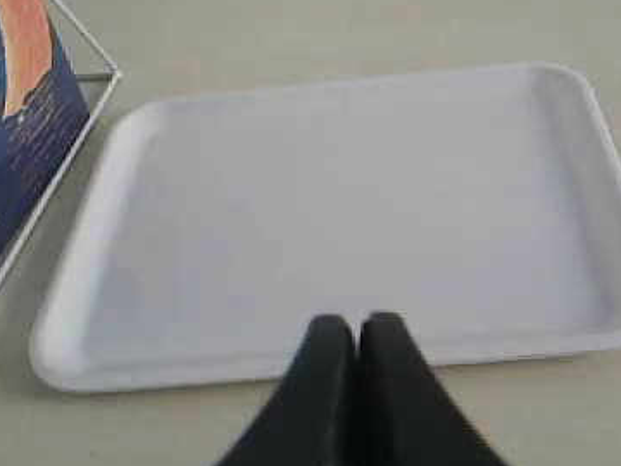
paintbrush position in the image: paintbrush not visible
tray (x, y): (366, 202)
